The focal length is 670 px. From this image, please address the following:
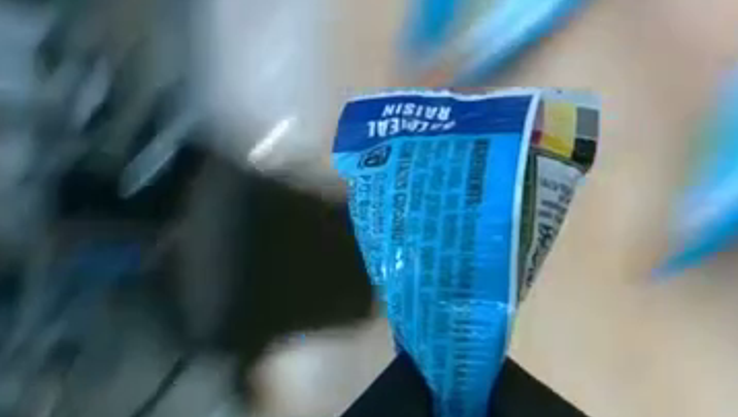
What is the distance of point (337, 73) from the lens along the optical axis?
42.7 cm

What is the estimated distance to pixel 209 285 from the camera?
0.34 metres

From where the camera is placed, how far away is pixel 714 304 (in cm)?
20.5

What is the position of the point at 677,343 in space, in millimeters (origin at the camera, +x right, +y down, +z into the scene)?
(102, 44, 213)

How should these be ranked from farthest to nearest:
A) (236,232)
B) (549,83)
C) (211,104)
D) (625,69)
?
(211,104) > (236,232) > (549,83) > (625,69)

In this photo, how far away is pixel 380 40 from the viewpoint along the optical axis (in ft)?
1.28

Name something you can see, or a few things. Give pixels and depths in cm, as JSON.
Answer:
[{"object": "slim blue-and-white wrapped granola bar", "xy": [454, 242], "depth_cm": 9.0}]

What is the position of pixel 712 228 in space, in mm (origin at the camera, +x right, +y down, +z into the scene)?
(97, 6, 184)

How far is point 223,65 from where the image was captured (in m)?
0.59

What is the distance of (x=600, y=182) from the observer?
0.811ft

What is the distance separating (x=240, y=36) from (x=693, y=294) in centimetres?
44.7

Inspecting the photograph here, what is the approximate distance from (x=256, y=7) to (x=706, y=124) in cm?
40.3

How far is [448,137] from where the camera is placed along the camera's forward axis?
9.6 cm

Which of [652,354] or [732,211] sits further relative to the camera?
[652,354]

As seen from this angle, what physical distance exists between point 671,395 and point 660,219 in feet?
0.19

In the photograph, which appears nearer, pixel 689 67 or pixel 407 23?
pixel 689 67

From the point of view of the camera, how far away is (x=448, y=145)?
9.6 cm

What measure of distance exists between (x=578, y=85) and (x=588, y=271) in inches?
2.88
